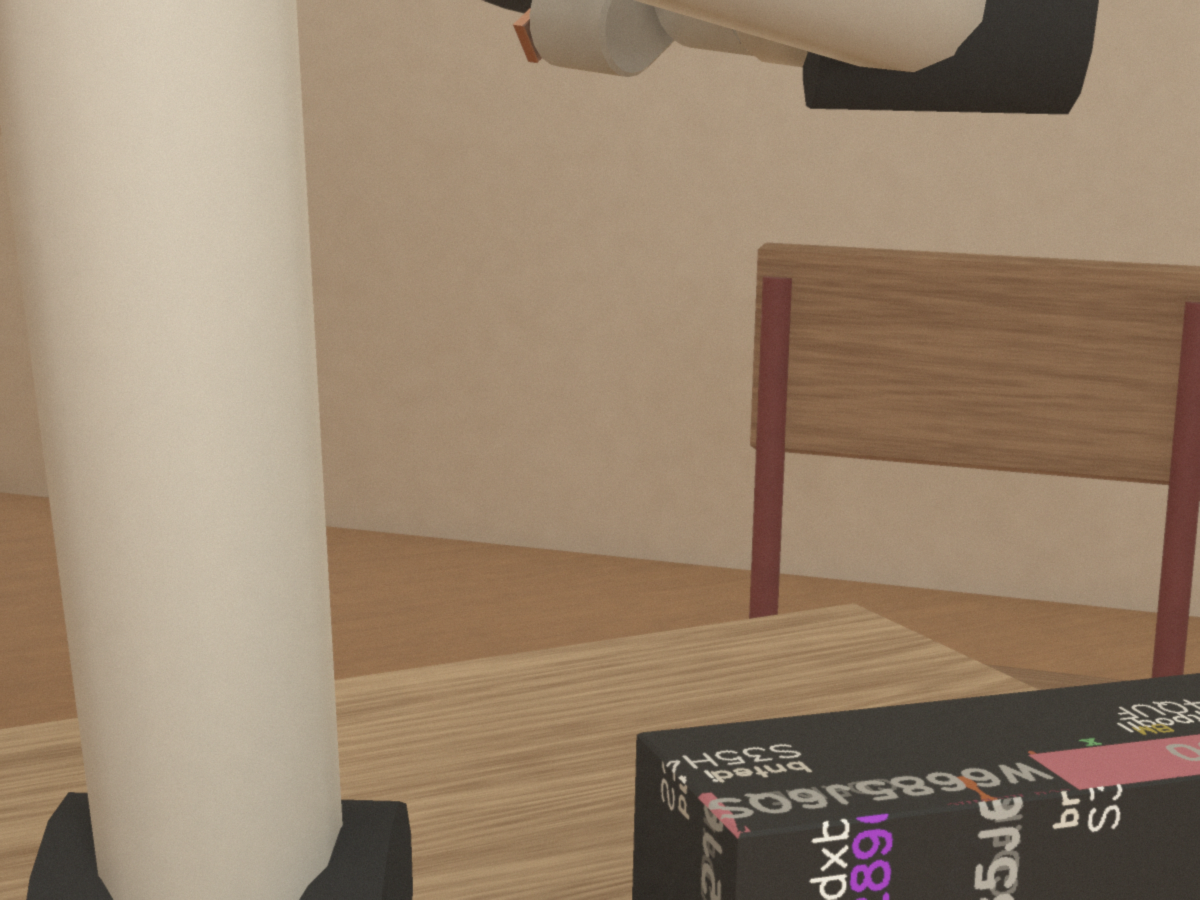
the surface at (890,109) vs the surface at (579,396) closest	The surface at (890,109)
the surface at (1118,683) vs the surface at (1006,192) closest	The surface at (1118,683)
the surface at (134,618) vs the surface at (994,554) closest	The surface at (134,618)
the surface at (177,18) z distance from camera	14 inches
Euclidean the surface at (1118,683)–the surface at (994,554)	126 inches
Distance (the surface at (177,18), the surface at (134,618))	5 inches
